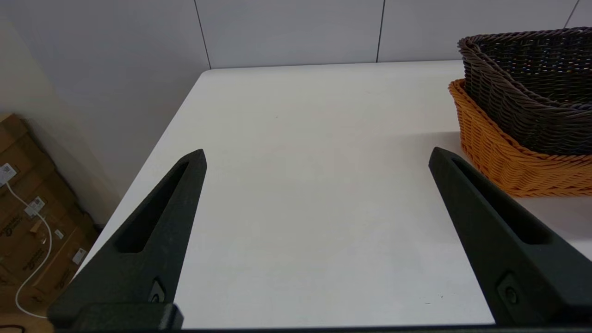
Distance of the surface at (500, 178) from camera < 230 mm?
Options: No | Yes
No

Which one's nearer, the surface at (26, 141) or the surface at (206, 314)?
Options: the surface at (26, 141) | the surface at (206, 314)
the surface at (206, 314)

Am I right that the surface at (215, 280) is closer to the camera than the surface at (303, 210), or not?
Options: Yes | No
Yes

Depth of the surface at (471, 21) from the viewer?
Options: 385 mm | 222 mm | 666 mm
666 mm

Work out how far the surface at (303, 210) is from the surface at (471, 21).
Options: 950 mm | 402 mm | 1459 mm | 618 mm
618 mm

